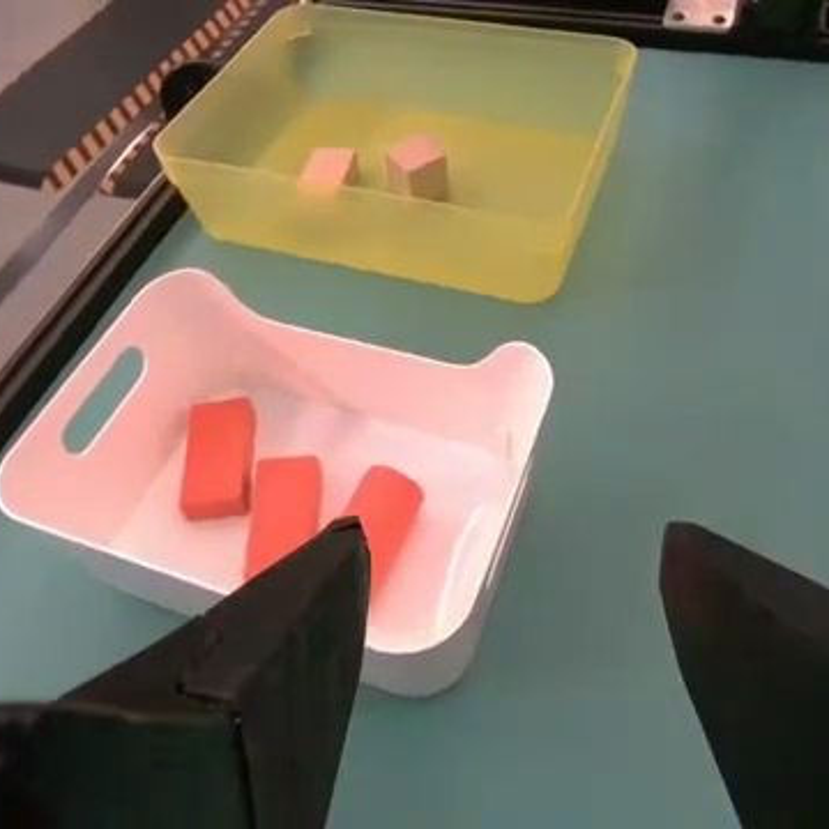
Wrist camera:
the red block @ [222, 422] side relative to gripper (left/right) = left
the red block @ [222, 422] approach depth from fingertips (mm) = 253
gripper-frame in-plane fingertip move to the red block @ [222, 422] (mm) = left 126; down 72
